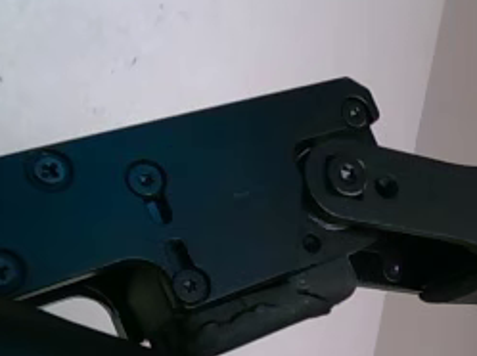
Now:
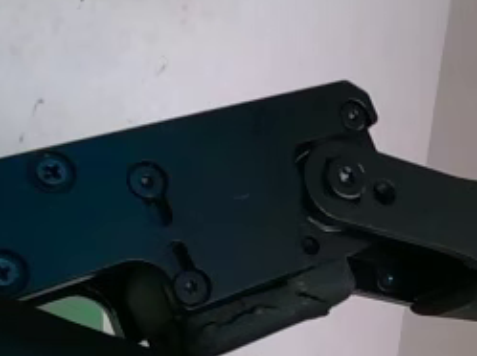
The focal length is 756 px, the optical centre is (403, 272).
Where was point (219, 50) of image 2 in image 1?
[195, 51]
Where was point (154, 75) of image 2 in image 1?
[124, 68]
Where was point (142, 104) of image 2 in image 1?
[109, 95]
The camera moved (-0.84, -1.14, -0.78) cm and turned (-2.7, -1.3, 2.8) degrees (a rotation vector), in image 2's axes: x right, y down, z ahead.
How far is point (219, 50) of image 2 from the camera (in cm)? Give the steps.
Same point in image 1: (195, 51)
Lens distortion: small
With the camera's turn undone = (195, 51) rotated by (2.7, 1.3, -2.8) degrees = (199, 23)
Disparity in y = 23 - 50 = -27 px
Pixels from centre = 23 - 272 = -249 px
Depth = (focal length × move down - pixels from centre × move ahead) / disparity = (756 × (-1.14) - (-249) × (-0.78)) / (-27) = (-861.84 - 194.22) / (-27) = -1056.06 / (-27) = 39.1 cm
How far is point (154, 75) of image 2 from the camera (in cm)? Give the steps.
Same point in image 1: (124, 68)
Lens distortion: small
With the camera's turn undone = (124, 68) rotated by (2.7, 1.3, -2.8) degrees = (129, 45)
Disparity in y = 45 - 75 = -30 px
Pixels from centre = 45 - 272 = -227 px
Depth = (focal length × move down - pixels from centre × move ahead) / disparity = (756 × (-1.14) - (-227) × (-0.78)) / (-30) = (-861.84 - 177.06) / (-30) = -1038.9 / (-30) = 34.6 cm
